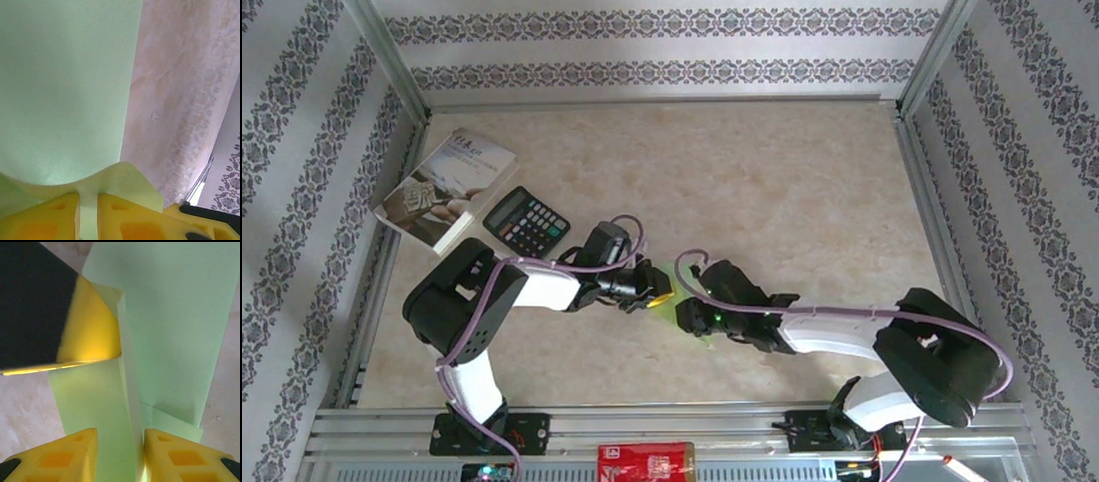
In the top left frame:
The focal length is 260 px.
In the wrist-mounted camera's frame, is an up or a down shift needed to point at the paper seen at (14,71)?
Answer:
up
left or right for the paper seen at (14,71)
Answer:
left
